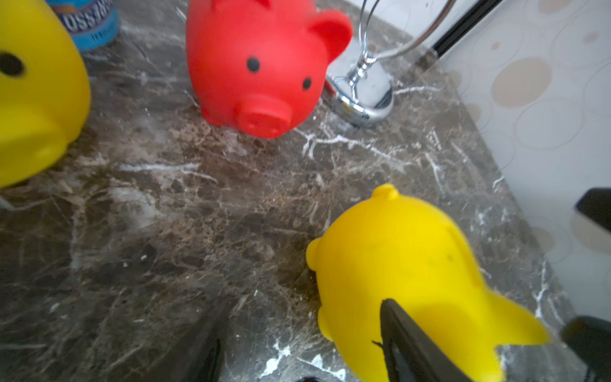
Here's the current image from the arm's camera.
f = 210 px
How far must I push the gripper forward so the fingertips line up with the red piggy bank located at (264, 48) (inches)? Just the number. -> 3
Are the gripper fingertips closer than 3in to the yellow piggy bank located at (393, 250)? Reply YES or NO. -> YES
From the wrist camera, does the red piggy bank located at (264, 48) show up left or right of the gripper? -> left
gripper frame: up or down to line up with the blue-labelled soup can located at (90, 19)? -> up
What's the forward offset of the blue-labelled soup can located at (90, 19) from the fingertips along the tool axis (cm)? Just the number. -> 12
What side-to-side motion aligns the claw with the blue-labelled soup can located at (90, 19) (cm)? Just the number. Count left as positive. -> 14
